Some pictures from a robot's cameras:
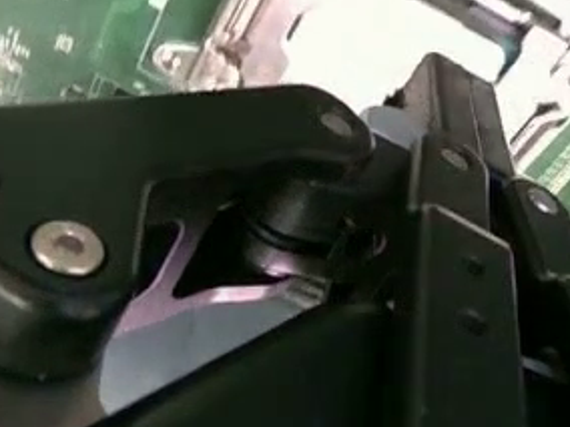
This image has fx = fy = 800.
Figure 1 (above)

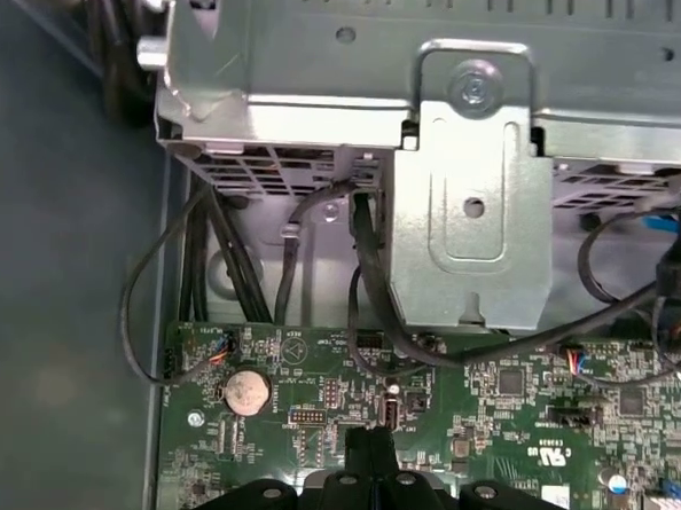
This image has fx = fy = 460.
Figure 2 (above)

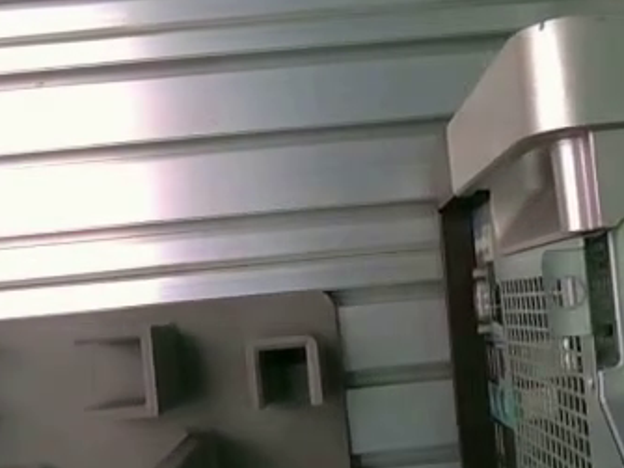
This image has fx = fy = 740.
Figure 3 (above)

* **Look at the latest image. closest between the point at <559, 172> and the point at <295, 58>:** The point at <559, 172>.
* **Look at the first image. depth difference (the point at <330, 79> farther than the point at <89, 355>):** 10.7 centimetres.
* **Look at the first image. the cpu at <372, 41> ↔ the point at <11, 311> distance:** 12.2 centimetres.
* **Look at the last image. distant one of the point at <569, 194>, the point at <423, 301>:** The point at <423, 301>.
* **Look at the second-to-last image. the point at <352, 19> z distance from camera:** 14.0 centimetres.
